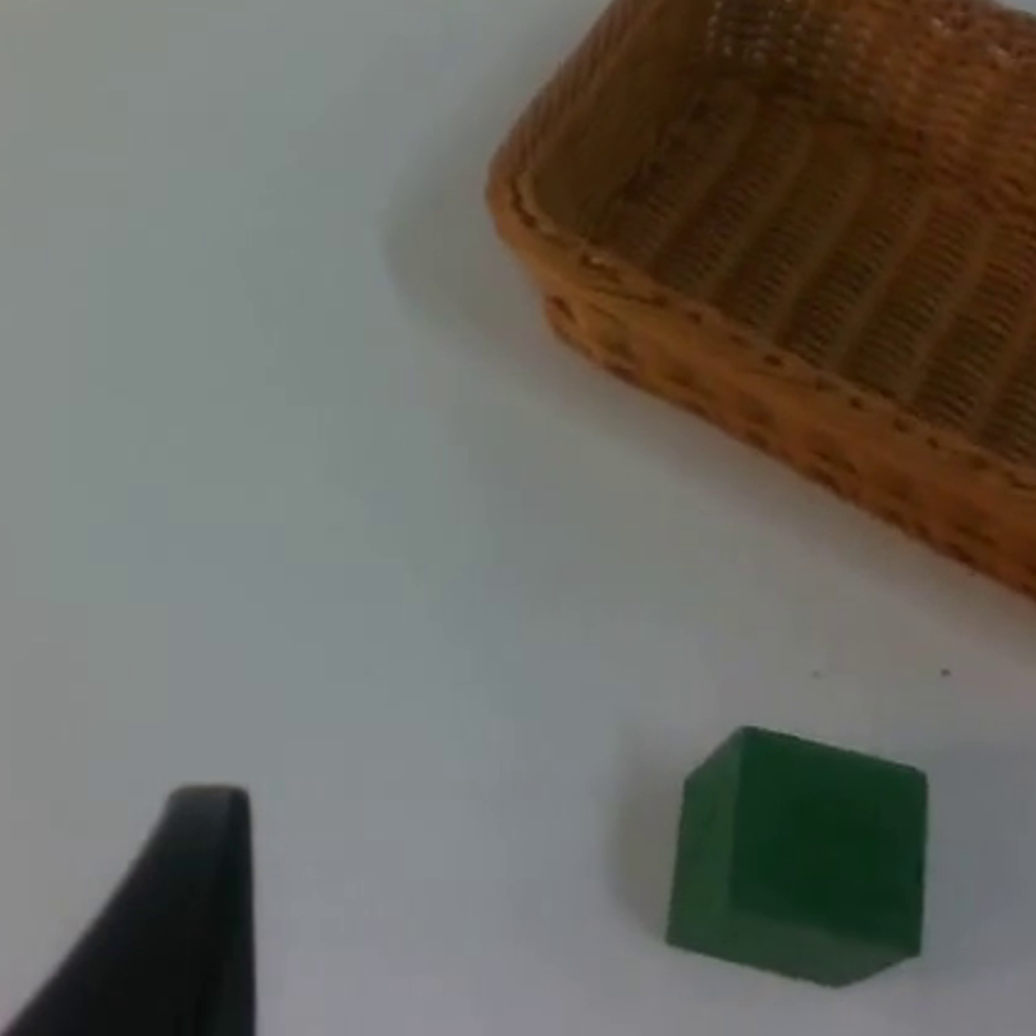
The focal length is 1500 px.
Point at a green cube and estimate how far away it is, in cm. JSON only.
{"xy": [803, 832], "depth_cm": 37.8}
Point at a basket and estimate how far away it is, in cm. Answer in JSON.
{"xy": [781, 198], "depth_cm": 54.3}
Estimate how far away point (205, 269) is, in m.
0.518
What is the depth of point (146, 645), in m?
0.443
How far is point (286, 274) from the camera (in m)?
0.519
